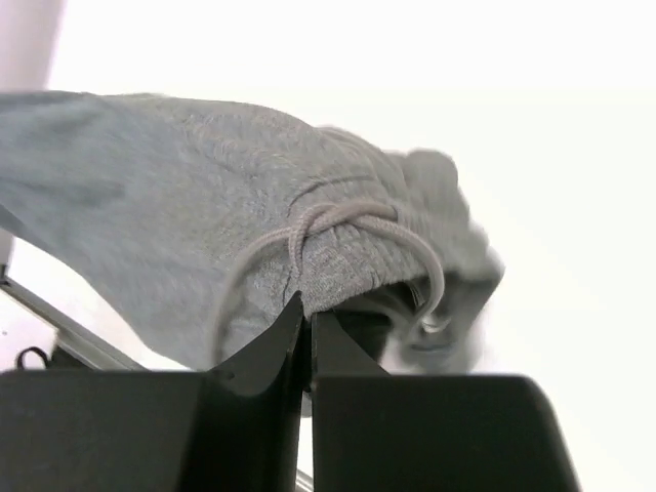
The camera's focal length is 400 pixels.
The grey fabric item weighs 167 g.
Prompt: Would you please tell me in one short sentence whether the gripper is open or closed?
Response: The gripper looks closed.

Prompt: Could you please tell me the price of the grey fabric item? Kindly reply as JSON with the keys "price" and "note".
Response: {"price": null, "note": "The price can't be told from the photo."}

Prompt: depth of the surface at (619,337)
Give it in inches.
Response: 13.9

Prompt: which one closer to camera, the surface at (393,19) or the surface at (584,160)?
Response: surface at (584,160)

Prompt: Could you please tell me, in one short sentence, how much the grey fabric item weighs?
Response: The grey fabric item weighs 167 g.

Prompt: Please report the distance between the lens and the drawstring at pixel (338,220). Give it in inches.
Response: 5.7

Prompt: Report the depth value at the surface at (527,27). Give it in inches.
Response: 14.5

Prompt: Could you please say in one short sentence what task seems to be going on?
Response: The gripper seems to be handling a grey cloth item with a cord on it.

